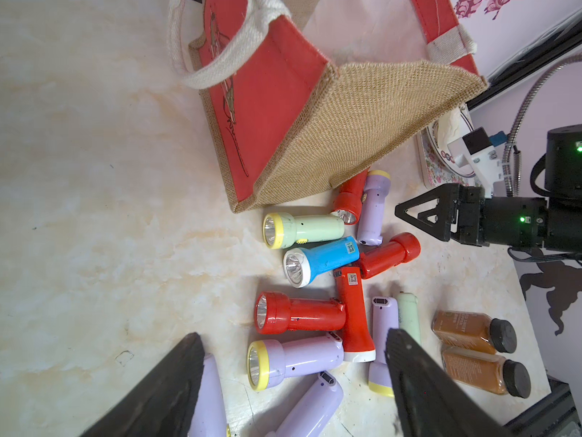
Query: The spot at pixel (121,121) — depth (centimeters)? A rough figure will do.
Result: 30 cm
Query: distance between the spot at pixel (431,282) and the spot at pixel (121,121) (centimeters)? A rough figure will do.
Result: 56 cm
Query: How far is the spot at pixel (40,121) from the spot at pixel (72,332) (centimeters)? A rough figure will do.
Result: 21 cm
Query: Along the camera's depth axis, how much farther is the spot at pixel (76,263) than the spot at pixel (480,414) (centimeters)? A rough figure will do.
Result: 19 cm
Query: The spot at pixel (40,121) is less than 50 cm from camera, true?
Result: yes
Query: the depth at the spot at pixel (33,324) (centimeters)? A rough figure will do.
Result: 23 cm
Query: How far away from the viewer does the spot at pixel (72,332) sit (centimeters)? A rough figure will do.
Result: 24 cm
